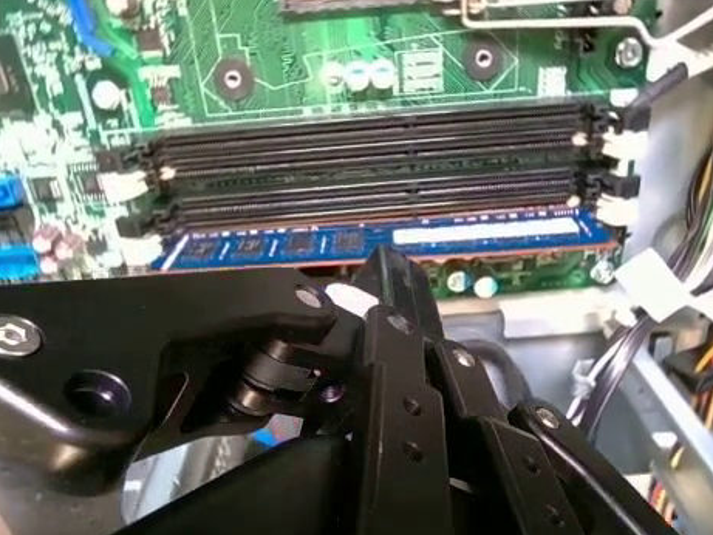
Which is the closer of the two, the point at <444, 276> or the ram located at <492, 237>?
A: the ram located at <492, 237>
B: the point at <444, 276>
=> A
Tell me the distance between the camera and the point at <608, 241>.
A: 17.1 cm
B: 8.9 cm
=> A
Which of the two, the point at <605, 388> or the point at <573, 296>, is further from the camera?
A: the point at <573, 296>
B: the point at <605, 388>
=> A
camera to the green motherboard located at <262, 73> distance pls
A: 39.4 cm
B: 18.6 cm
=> B
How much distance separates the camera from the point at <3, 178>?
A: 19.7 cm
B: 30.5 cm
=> A
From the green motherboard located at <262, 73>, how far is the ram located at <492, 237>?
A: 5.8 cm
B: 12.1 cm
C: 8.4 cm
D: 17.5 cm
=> C
